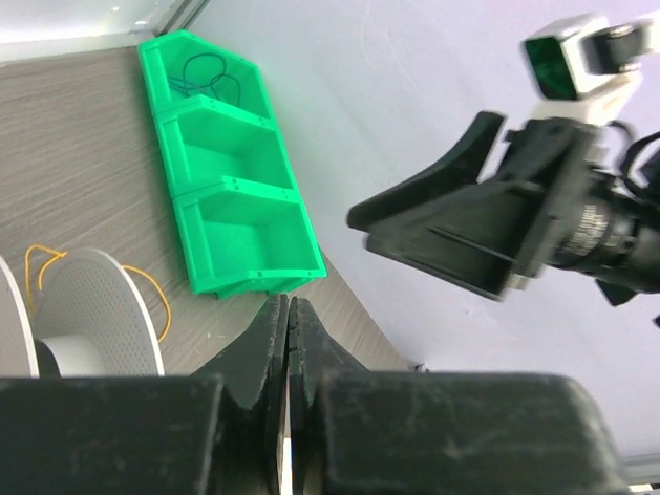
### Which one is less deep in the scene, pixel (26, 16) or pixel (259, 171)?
pixel (26, 16)

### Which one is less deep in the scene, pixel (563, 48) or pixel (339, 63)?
pixel (563, 48)

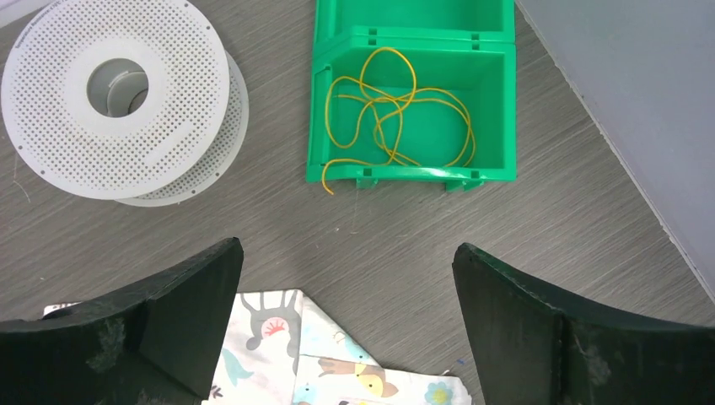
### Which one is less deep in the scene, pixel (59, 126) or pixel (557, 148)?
pixel (59, 126)

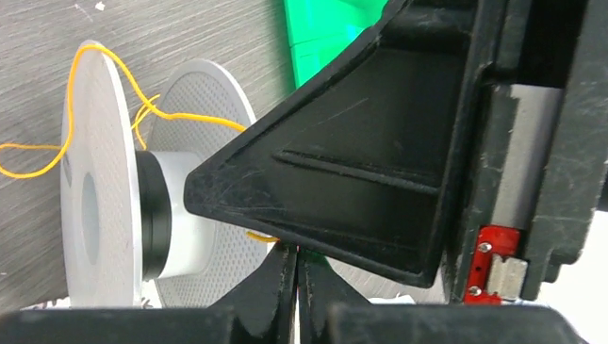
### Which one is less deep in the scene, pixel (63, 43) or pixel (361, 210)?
pixel (361, 210)

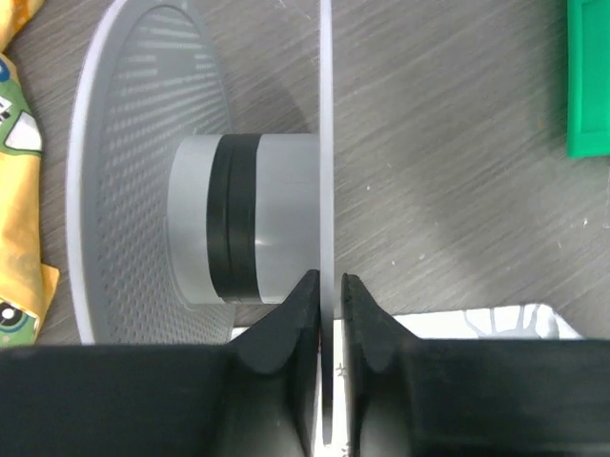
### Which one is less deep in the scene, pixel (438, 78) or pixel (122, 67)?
pixel (122, 67)

